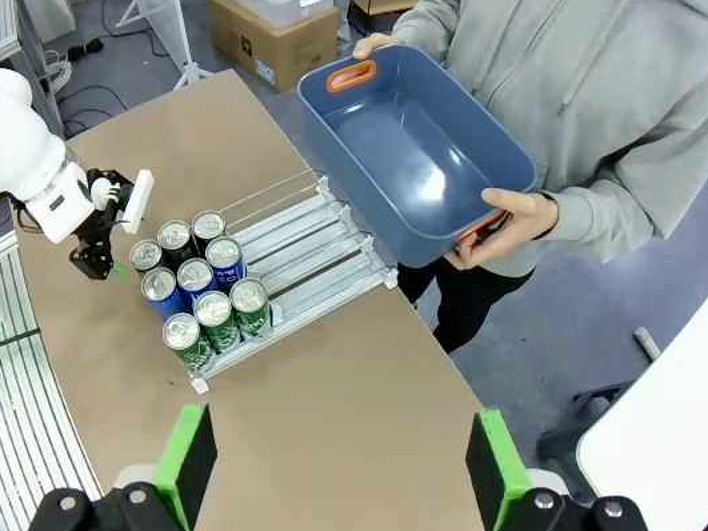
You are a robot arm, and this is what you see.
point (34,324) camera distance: 85.3 centimetres
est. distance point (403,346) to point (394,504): 25.7 centimetres
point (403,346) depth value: 77.8 centimetres
